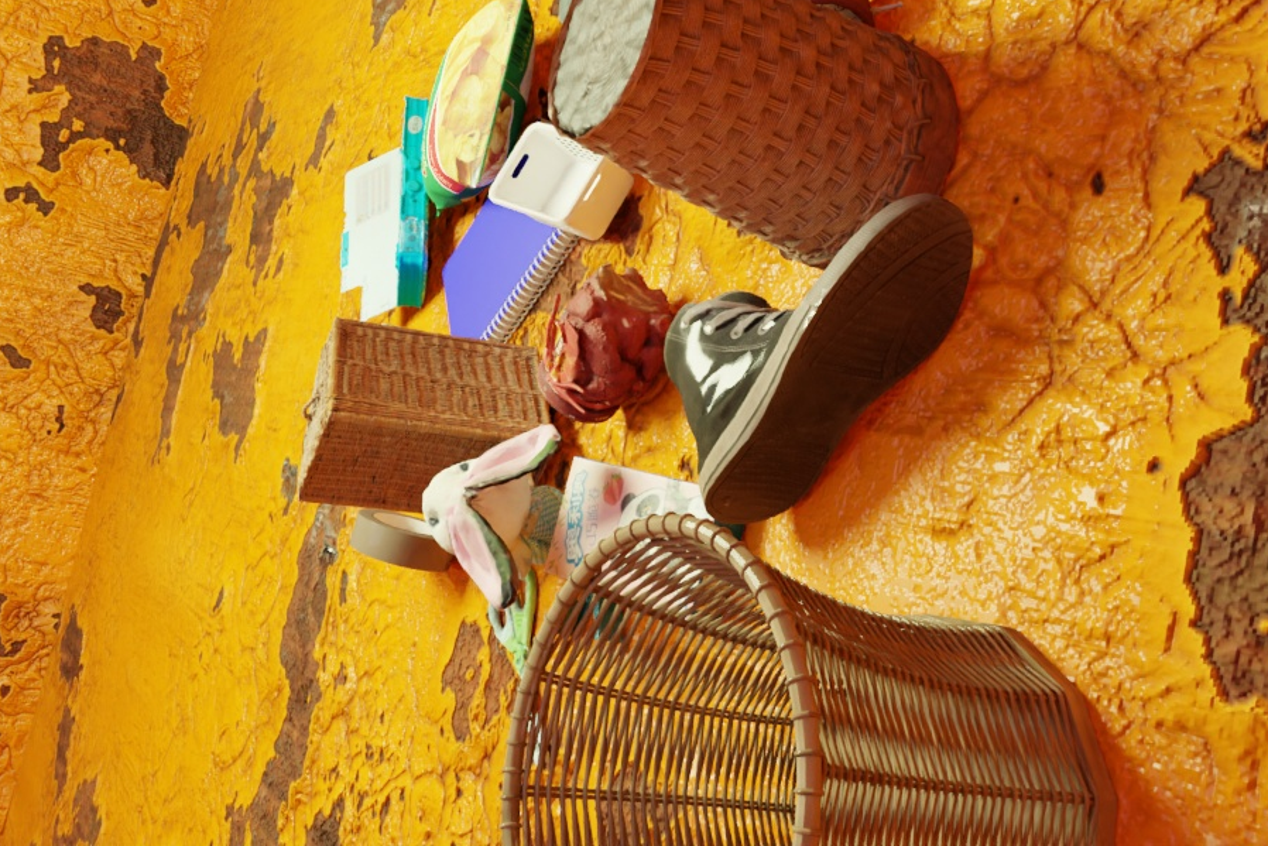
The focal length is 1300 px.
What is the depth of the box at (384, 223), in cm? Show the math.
Edge pixels: (409, 97), (409, 307)
True size ≈ 23.5 cm
Size in pixels = 307 - 97 = 210 px
Distance from the camera = focal length * true size / size in pixels = 1300 * 23.5 / 210 = 145.5 cm
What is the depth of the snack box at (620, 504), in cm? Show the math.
Edge pixels: (557, 518), (711, 518)
True size ≈ 10.5 cm
Size in pixels = 711 - 557 = 154 px
Distance from the camera = focal length * true size / size in pixels = 1300 * 10.5 / 154 = 88.6 cm
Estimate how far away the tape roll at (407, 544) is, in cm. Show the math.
Edge pixels: (352, 530), (453, 557)
True size ≈ 9.5 cm
Size in pixels = sqrt((453 - 352)^2 + (557 - 530)^2) = 105 px
Distance from the camera = focal length * true size / size in pixels = 1300 * 9.5 / 105 = 117.6 cm
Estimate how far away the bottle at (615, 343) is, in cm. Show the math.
Edge pixels: (604, 265), (604, 420)
True size ≈ 11.5 cm
Size in pixels = 420 - 265 = 155 px
Distance from the camera = focal length * true size / size in pixels = 1300 * 11.5 / 155 = 96.5 cm
